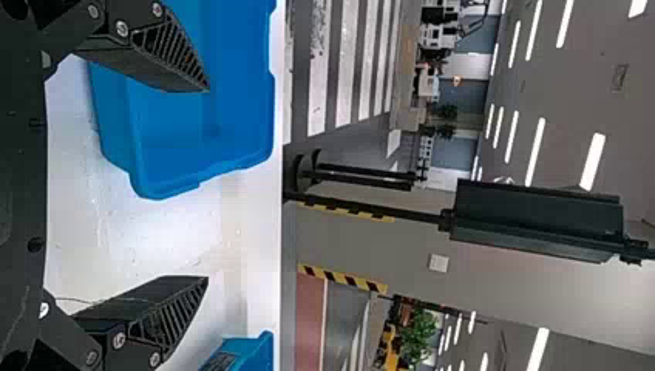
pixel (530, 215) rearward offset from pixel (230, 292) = 101 cm
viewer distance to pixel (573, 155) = 421 cm
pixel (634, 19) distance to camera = 333 cm
